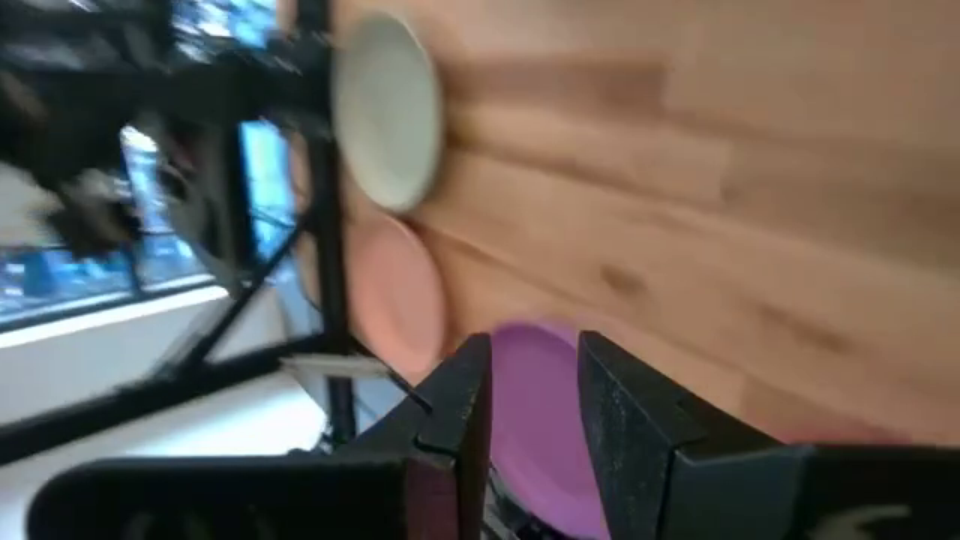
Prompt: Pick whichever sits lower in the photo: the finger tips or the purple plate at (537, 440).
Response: The purple plate at (537, 440)

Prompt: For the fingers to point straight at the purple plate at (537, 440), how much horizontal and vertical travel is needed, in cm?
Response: Right: 3.6 cm; down: 26.3 cm

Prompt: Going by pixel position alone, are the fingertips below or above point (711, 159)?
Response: Below

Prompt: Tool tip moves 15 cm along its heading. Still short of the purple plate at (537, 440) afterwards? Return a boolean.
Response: True

